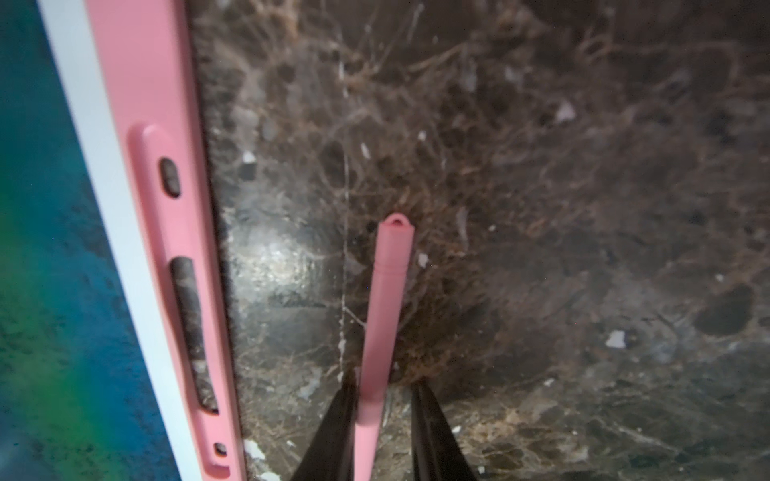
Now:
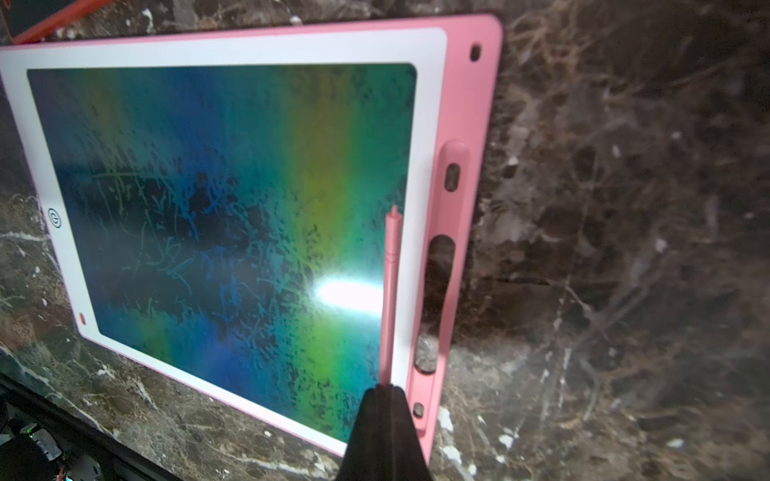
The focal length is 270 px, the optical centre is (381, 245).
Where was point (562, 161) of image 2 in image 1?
[308, 161]
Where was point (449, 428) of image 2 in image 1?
[261, 457]
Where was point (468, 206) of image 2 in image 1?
[201, 217]
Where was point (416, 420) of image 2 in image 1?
[220, 458]
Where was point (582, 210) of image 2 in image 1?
[342, 222]
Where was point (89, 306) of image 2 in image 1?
out of view
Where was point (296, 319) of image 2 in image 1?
[4, 381]
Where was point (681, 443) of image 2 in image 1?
[459, 429]
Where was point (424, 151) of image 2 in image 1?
[104, 138]
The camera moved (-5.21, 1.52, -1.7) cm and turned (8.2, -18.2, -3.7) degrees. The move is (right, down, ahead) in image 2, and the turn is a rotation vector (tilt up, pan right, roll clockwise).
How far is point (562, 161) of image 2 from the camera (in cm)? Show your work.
Match in image 1: (308, 161)
Lens distortion: small
With the camera's turn undone = (308, 161) rotated by (-8.2, 18.2, 3.7) degrees = (400, 202)
Parallax in x = 400 - 562 = -162 px
Pixels from centre = 400 - 381 = 19 px
Depth = (focal length * move right - pixels from centre * move ahead) / parallax = (270 * (-5.21) - 19 * (-1.7)) / (-162) = (-1406.7 - (-32.3)) / (-162) = -1374.4 / (-162) = 8.5 cm
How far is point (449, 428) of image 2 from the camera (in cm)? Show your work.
Match in image 1: (261, 457)
Lens distortion: small, but non-square pixels can throw off triangulation
Depth by eye ≈ 12.7 cm
